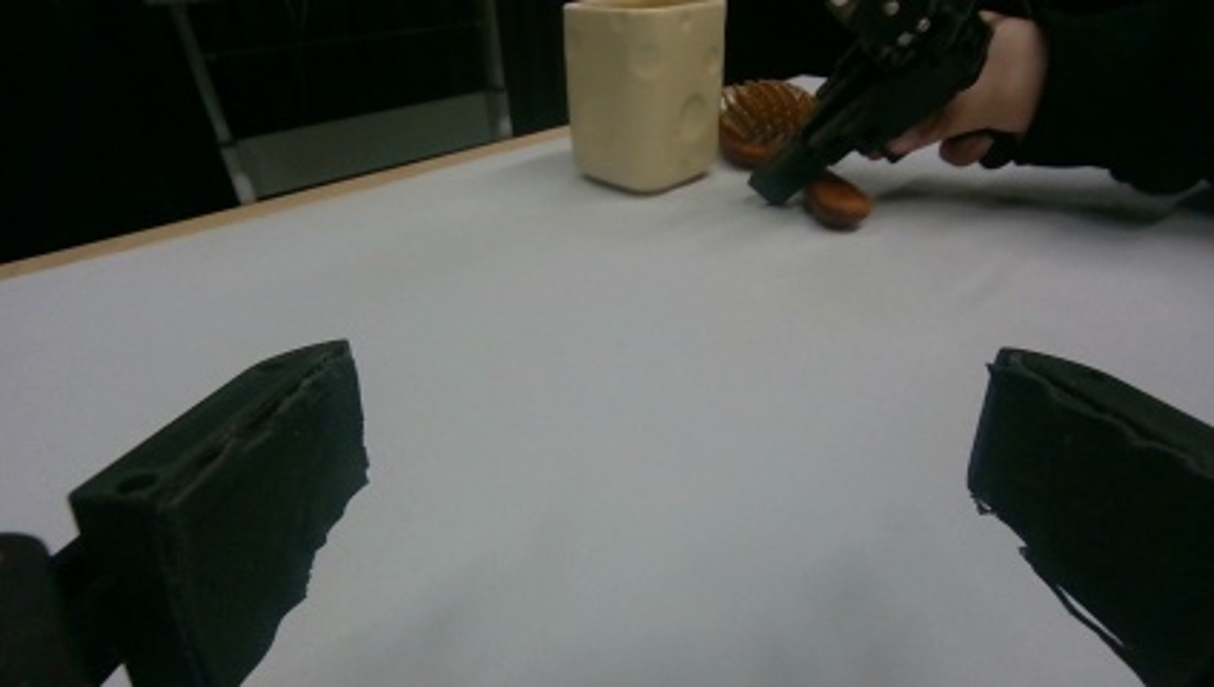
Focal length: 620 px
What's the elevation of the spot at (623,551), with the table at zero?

0.0 centimetres.

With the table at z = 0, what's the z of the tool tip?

7.7 centimetres.

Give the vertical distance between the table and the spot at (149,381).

0.0 centimetres.

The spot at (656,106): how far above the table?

6.0 centimetres.

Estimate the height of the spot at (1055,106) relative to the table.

6.5 centimetres.

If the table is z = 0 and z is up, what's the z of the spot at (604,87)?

7.0 centimetres.

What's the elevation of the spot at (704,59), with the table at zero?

8.2 centimetres.

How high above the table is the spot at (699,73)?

7.4 centimetres.

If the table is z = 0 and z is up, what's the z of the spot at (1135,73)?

8.1 centimetres.

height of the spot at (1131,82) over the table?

7.7 centimetres.

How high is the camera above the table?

14.5 centimetres.

